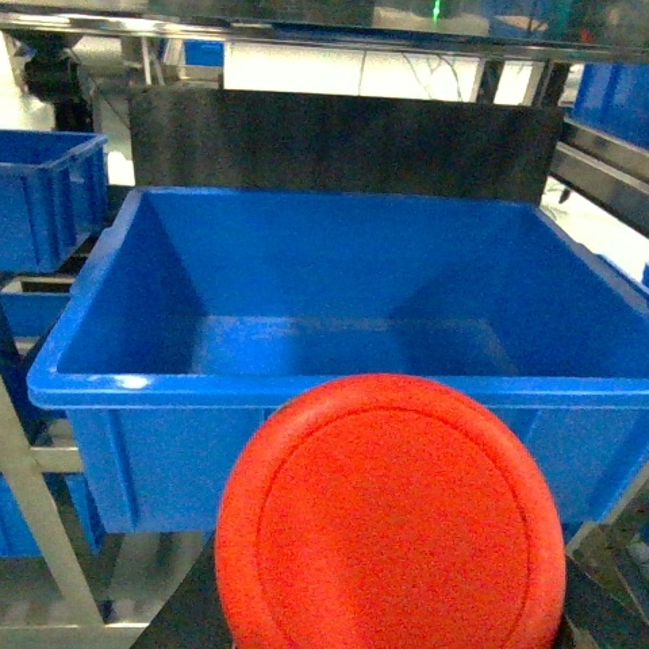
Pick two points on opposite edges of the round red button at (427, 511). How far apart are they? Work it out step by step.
Physical size: about 4.1 cm
Endpoints: (219, 511), (557, 511)
Apparent size = 557 - 219 = 338 px
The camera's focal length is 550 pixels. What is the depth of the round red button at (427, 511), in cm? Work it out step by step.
Distance = focal length * physical size / apparent size = 550 * 4.1 / 338 = 6.7 cm
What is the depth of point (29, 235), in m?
0.823
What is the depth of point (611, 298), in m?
0.487
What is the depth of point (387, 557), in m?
0.065
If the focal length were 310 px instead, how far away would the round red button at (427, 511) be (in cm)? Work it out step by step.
Distance = focal length * physical size / apparent size = 310 * 4.1 / 338 = 3.8 cm
